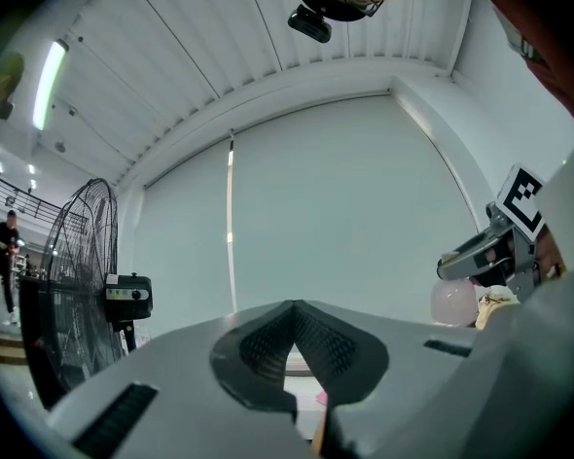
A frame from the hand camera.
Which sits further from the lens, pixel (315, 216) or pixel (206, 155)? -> That would be pixel (206, 155).
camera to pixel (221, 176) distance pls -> 125.2 centimetres, roughly.
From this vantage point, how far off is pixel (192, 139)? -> Maybe 140.2 centimetres.
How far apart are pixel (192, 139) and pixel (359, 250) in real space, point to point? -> About 203.7 centimetres, straight-line.
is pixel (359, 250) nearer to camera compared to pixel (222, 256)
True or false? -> true
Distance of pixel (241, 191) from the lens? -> 113.0 centimetres from the camera.
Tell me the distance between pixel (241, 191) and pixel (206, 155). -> Looks like 82.5 centimetres.
